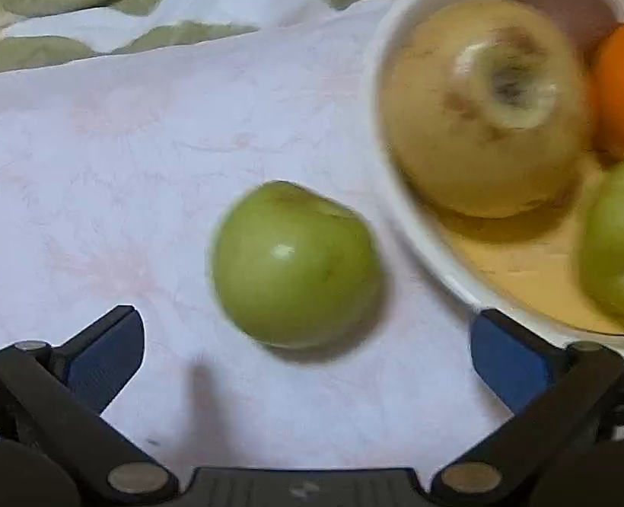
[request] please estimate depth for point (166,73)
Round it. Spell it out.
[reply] Twenty-six centimetres
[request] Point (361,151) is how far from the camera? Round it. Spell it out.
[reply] Twenty-three centimetres
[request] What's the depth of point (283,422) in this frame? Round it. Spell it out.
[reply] Nineteen centimetres
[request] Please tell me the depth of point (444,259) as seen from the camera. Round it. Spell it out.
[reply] Seventeen centimetres
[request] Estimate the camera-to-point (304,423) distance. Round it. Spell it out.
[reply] Nineteen centimetres
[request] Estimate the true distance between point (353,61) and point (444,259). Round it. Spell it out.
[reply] Twelve centimetres
